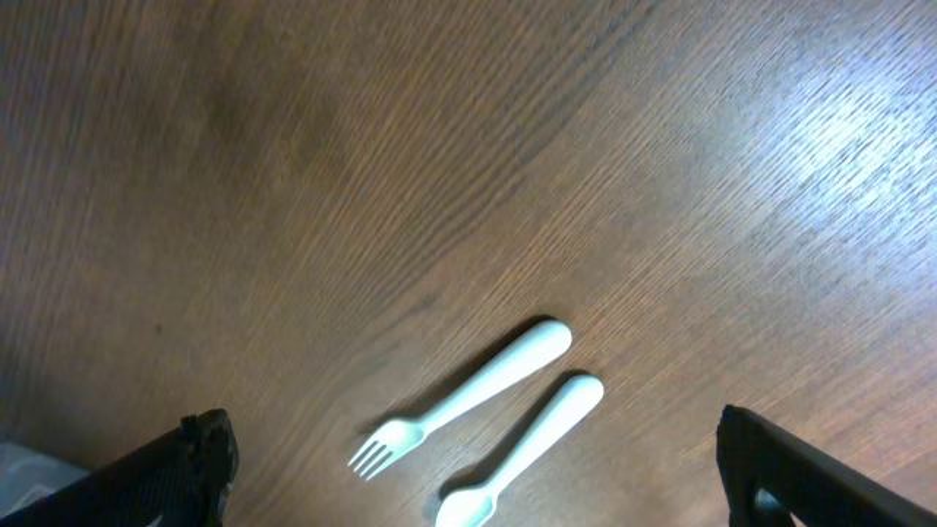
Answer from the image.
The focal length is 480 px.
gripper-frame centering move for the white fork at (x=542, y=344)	4.0 cm to the right, 7.0 cm down.
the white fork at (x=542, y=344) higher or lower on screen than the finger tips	Higher.
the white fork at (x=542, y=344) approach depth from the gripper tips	13.4 cm.
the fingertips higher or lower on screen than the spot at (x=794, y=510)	Higher.
